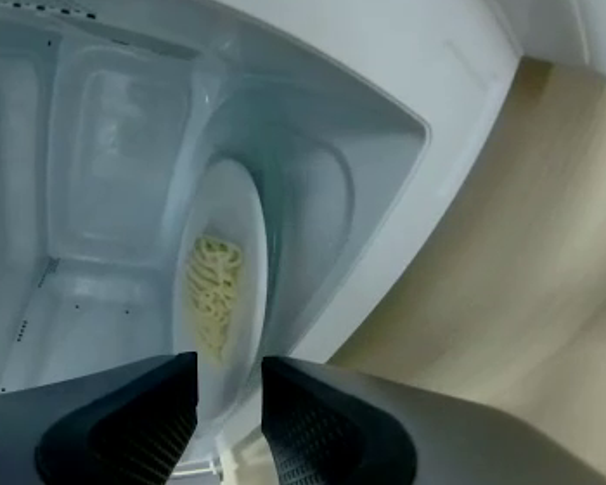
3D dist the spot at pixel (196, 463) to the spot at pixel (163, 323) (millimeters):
168
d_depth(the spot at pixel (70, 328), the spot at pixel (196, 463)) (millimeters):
32
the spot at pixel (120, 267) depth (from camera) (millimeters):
312
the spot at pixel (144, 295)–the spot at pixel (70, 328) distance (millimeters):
110
